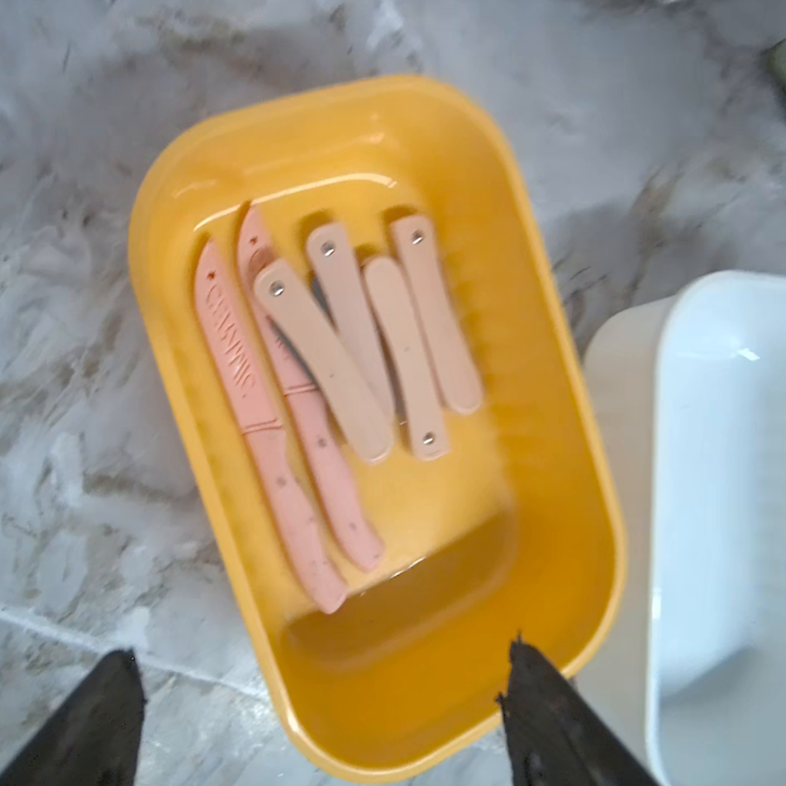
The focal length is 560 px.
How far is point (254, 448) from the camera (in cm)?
26.0
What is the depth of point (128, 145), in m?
0.260
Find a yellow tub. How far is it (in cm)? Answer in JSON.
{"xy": [495, 524], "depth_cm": 29.7}
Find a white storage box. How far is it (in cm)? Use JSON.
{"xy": [738, 679], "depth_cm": 34.2}
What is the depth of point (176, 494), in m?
0.258
